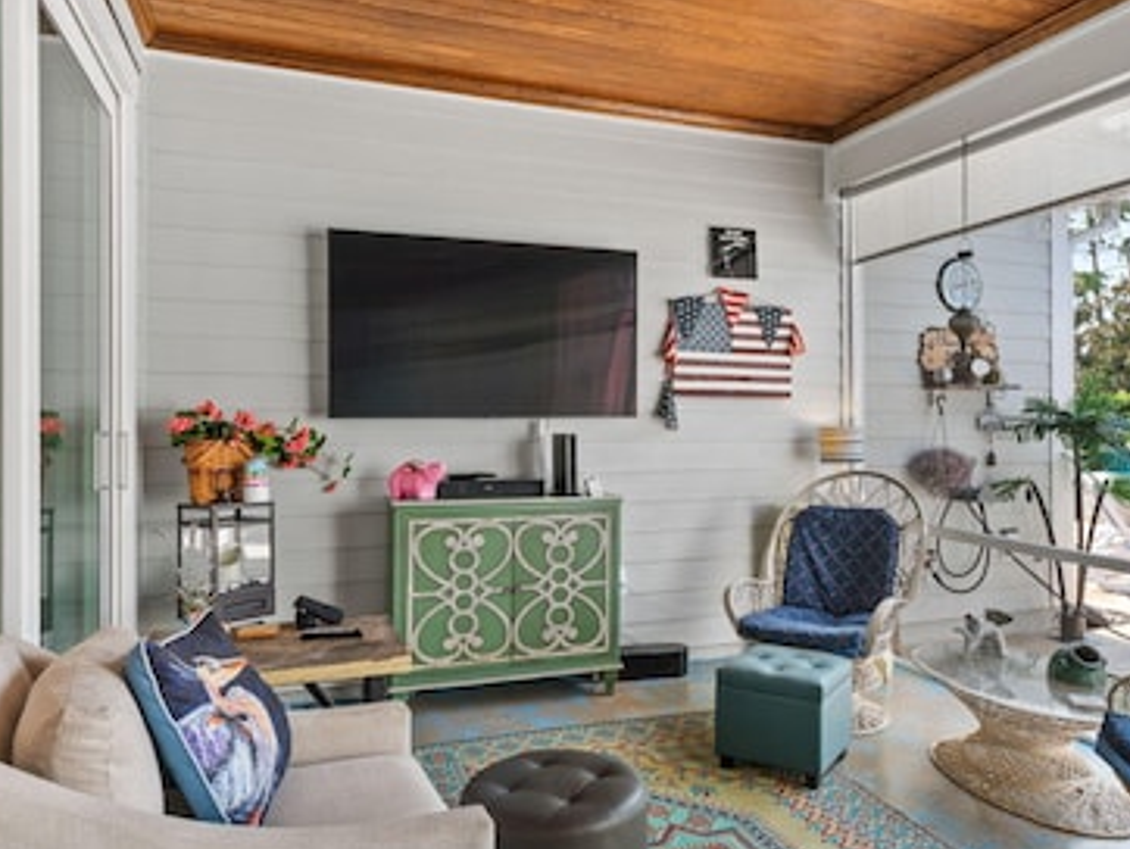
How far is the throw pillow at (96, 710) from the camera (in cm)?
156.5
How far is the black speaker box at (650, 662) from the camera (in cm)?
427.3
